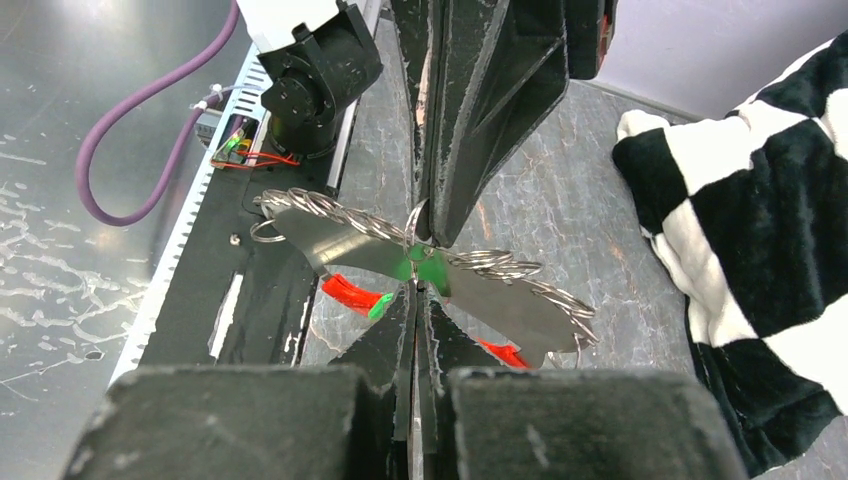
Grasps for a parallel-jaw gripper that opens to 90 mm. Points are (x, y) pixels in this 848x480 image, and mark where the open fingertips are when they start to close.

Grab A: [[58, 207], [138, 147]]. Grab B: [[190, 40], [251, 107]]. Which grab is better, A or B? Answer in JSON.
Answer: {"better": "A", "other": "off_balance"}

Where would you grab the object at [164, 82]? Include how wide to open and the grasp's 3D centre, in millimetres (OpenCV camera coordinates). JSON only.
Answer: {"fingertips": [[80, 127], [160, 140]], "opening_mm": 55, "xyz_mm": [-233, -83, 332]}

